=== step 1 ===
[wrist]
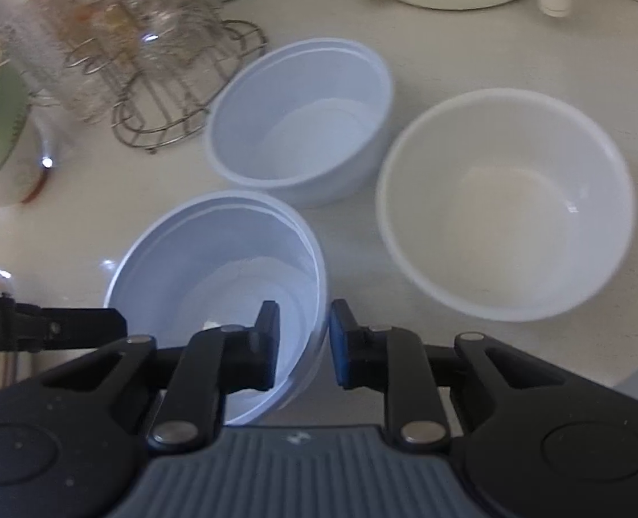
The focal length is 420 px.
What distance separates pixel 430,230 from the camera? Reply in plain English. The picture puts pixel 430,230 at a depth of 0.208 m.
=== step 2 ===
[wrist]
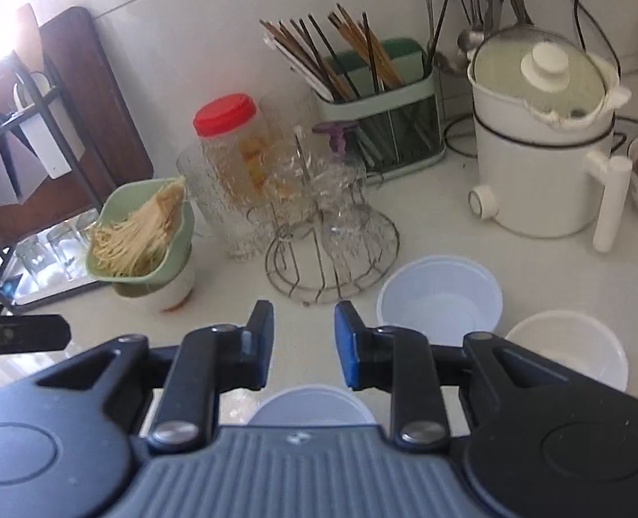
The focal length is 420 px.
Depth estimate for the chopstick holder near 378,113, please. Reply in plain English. Along the camera's viewing axis, the chopstick holder near 378,113 is 0.526 m out.
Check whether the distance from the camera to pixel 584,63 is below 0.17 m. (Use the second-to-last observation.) no
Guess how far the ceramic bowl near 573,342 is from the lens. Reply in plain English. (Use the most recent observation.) The ceramic bowl near 573,342 sits 0.324 m from the camera.
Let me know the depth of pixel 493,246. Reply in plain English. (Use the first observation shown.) The distance from the camera to pixel 493,246 is 0.205 m.
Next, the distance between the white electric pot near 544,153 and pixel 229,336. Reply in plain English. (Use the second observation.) The estimated distance from pixel 229,336 to the white electric pot near 544,153 is 0.378 m.
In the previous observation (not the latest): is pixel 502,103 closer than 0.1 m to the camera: no
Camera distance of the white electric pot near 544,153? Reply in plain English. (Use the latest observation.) Judging by eye, the white electric pot near 544,153 is 0.362 m from the camera.
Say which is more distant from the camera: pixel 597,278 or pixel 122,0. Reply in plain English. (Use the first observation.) Of pixel 597,278 and pixel 122,0, the camera is farther from pixel 122,0.
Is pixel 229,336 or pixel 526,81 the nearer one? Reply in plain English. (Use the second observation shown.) Of pixel 229,336 and pixel 526,81, the camera is closer to pixel 229,336.
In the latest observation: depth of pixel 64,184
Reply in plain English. Along the camera's viewing axis, pixel 64,184 is 0.539 m out.
